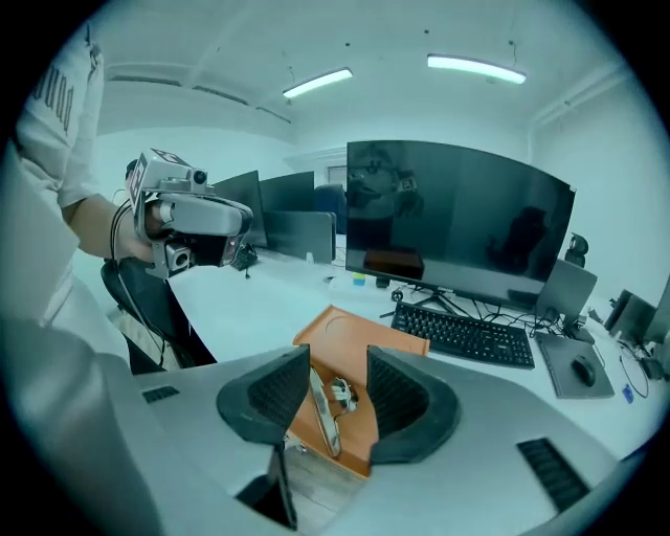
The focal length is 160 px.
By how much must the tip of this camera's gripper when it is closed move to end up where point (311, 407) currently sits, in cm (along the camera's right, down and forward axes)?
(-4.2, 21.5, 13.8)

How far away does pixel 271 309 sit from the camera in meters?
0.493

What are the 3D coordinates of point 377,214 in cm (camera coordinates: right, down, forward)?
(10.7, -14.3, 40.1)

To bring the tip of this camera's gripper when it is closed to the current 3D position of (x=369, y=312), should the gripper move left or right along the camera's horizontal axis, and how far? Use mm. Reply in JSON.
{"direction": "right", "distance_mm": 109}

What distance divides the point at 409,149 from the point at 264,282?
683 mm

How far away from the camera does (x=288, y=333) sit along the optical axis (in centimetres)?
40.9

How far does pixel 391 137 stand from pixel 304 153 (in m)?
1.960

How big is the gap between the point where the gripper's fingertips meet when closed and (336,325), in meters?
0.248

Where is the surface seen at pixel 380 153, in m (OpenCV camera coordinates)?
(0.106, -0.279, 0.328)

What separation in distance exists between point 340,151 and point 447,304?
11.644 feet

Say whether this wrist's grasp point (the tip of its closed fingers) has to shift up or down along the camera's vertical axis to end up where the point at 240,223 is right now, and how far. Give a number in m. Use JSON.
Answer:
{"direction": "up", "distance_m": 0.094}

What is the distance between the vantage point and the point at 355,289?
21.85 inches

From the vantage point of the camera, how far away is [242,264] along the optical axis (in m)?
0.773

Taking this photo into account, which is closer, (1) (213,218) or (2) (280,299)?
(1) (213,218)

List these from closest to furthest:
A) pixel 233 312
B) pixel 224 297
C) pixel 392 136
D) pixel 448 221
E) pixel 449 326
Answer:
pixel 448 221, pixel 449 326, pixel 233 312, pixel 224 297, pixel 392 136

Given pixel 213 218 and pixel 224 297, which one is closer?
pixel 213 218

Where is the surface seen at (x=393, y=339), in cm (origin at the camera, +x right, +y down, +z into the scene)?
(11.8, 15.0, 30.6)

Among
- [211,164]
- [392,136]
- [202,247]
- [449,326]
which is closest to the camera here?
[202,247]

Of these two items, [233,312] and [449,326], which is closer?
[449,326]

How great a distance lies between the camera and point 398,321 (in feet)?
1.355

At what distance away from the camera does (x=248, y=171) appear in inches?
112.46

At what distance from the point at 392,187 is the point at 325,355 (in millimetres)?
405

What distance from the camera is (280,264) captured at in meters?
0.809

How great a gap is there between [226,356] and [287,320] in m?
0.194

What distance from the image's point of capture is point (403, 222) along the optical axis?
38.2cm

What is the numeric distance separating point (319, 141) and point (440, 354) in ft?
14.775

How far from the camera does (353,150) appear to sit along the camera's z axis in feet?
1.146
